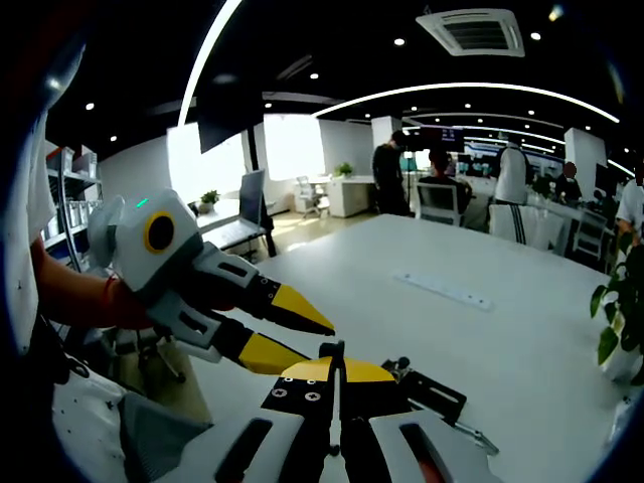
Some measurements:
From the viewpoint of this photo, the spot at pixel column 364, row 124 is 5.7 meters away.
Measured from the camera, the farther of the small dark grey rubber stopper @ column 332, row 350 and the spot at pixel column 320, row 106 is the spot at pixel column 320, row 106.
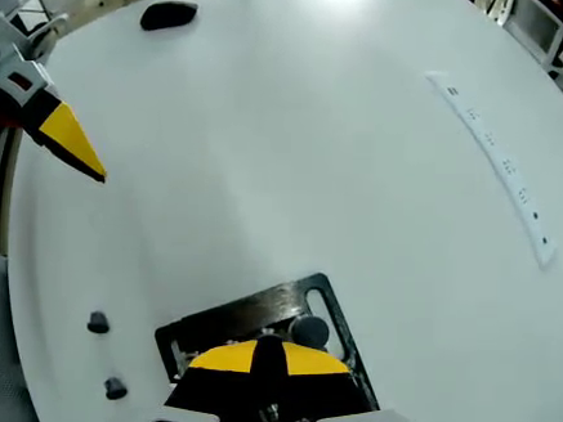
From the viewpoint of this photo, the spot at pixel column 495, row 214 is 0.2 meters away.
Measured from the camera, the farther of the dark stopper @ column 309, row 332 and the spot at pixel column 95, row 351 is the spot at pixel column 95, row 351.
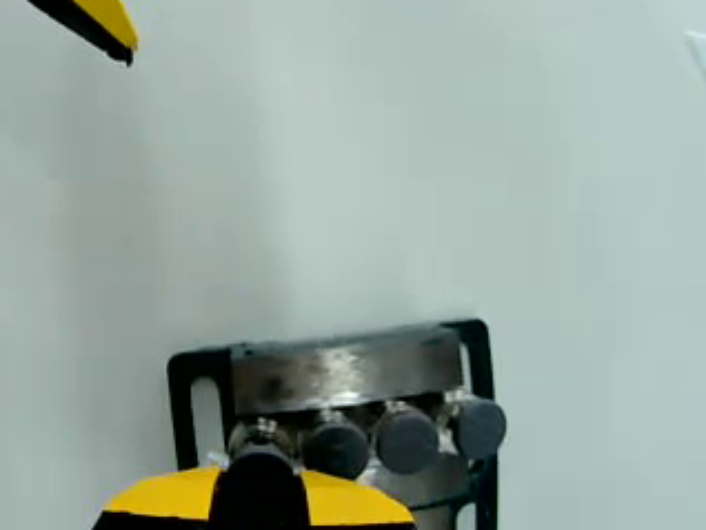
From the viewpoint of this photo, the rubber stopper @ column 260, row 473 is 0.1 meters away.
